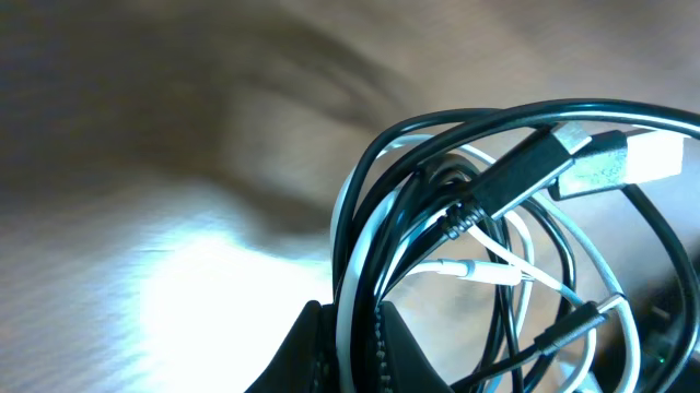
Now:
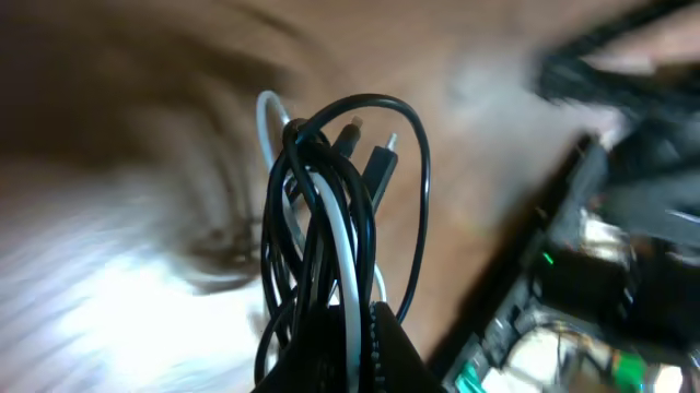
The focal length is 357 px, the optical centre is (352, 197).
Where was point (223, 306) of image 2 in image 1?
hidden
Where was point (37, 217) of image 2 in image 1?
[274, 241]
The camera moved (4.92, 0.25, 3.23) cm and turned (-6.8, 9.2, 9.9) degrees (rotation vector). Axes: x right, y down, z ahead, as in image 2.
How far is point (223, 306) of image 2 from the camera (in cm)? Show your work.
In image 1: hidden, so can't triangulate
Depth by eye ≈ 16.7 cm
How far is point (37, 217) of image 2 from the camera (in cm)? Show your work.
In image 1: (274, 241)
Lens distortion: small
Without the rotation = (274, 241) rotated by (6.8, -9.2, -9.9) degrees = (218, 218)
Disparity in x = 218 - 37 = 181 px
Pixels from centre = 218 - 352 = -134 px
Depth = (focal length * move right - pixels from centre * move ahead) / disparity = (357 * 4.92 - (-134) * 3.23) / 181 = (1756.44 - (-432.82)) / 181 = 2189.26 / 181 = 12.1 cm
